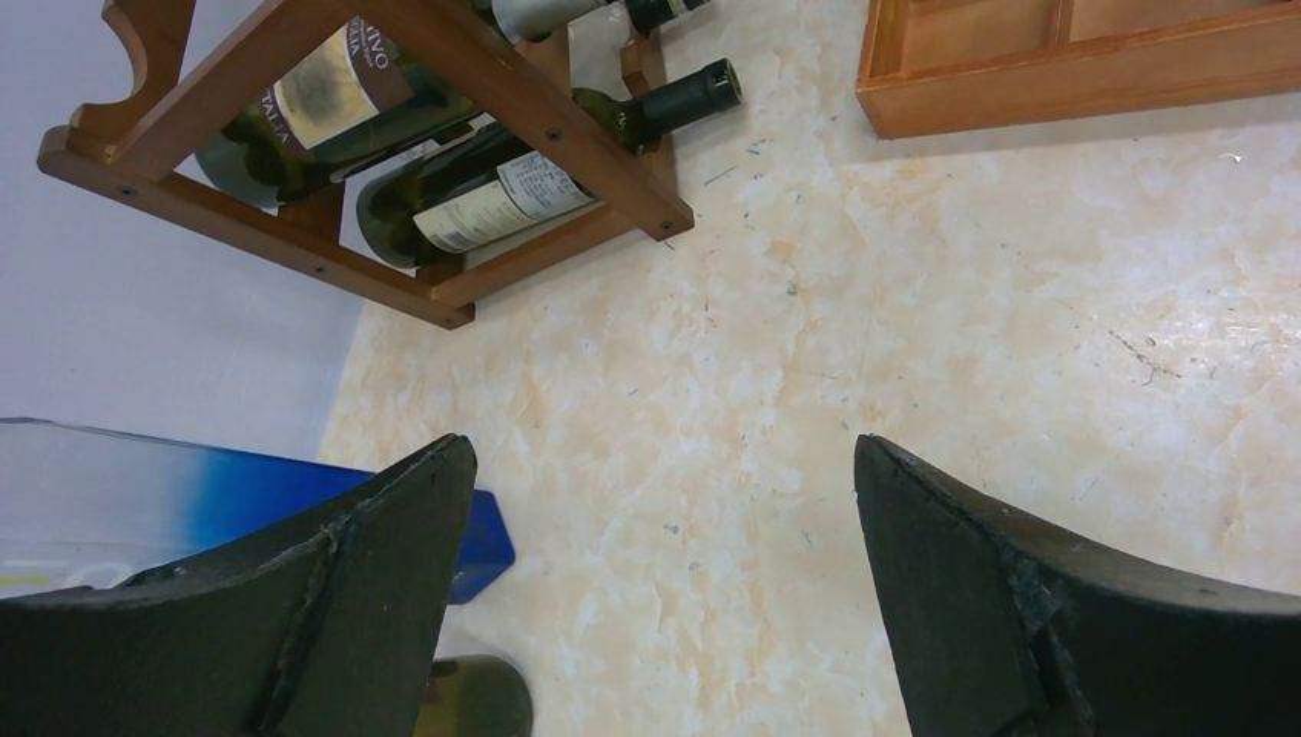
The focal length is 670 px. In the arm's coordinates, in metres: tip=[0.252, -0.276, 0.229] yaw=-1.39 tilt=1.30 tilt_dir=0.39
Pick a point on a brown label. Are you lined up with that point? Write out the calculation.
Brown label: at (345, 85)
Going straight down, the gripper lands at: (923, 539)
Error right in the image ≈ -0.217 m
Error up in the image ≈ 0.233 m
Image right, in the arm's axes = (cos(yaw), sin(yaw)) = (cos(-1.39), sin(-1.39)) = (0.180, -0.984)
Image up, in the arm's axes = (-sin(yaw), cos(yaw)) = (0.984, 0.180)
Move = error right * image right + error up * image up = -0.217 * (0.180, -0.984) + 0.233 * (0.984, 0.180) = (0.190, 0.255) m
Goal = tip + move = (0.252, -0.276) + (0.190, 0.255) = (0.442, -0.021) m
Distance to move = sqrt(0.190^2 + 0.255^2) = 0.318 m
Lined up (within 0.02 m)? 0.318 >= 0.02, so no
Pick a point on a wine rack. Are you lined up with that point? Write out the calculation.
Wine rack: at (115, 152)
Going straight down, the gripper lands at: (923, 539)
Error right in the image ≈ -0.301 m
Error up in the image ≈ 0.184 m
Image right, in the arm's axes = (cos(yaw), sin(yaw)) = (cos(-1.39), sin(-1.39)) = (0.180, -0.984)
Image up, in the arm's axes = (-sin(yaw), cos(yaw)) = (0.984, 0.180)
Move = error right * image right + error up * image up = -0.301 * (0.180, -0.984) + 0.184 * (0.984, 0.180) = (0.127, 0.329) m
Goal = tip + move = (0.252, -0.276) + (0.127, 0.329) = (0.379, 0.053) m
Distance to move = sqrt(0.127^2 + 0.329^2) = 0.353 m
Lined up (within 0.02 m)? 0.353 >= 0.02, so no
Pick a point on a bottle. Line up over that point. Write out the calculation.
Bottle: at (467, 195)
Going straight down, the gripper lands at: (923, 539)
Error right in the image ≈ -0.248 m
Error up in the image ≈ 0.235 m
Image right, in the arm's axes = (cos(yaw), sin(yaw)) = (cos(-1.39), sin(-1.39)) = (0.180, -0.984)
Image up, in the arm's axes = (-sin(yaw), cos(yaw)) = (0.984, 0.180)
Move = error right * image right + error up * image up = -0.248 * (0.180, -0.984) + 0.235 * (0.984, 0.180) = (0.187, 0.286) m
Goal = tip + move = (0.252, -0.276) + (0.187, 0.286) = (0.439, 0.010) m
Distance to move = sqrt(0.187^2 + 0.286^2) = 0.342 m
Lined up to begin with (within 0.02 m)? 0.342 >= 0.02, so no
